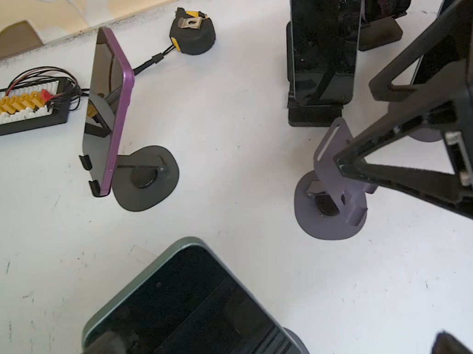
> Looking at this photo directly, which side of the picture is the purple phone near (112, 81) on, left or right?
[A] right
[B] left
B
> To centre the grey phone stand near (317, 216) in the photo, should the camera be panned right or left?
[A] right
[B] left
A
> In a selfie-style mirrored version of this photo, is the purple phone on the left side?
[A] no
[B] yes
A
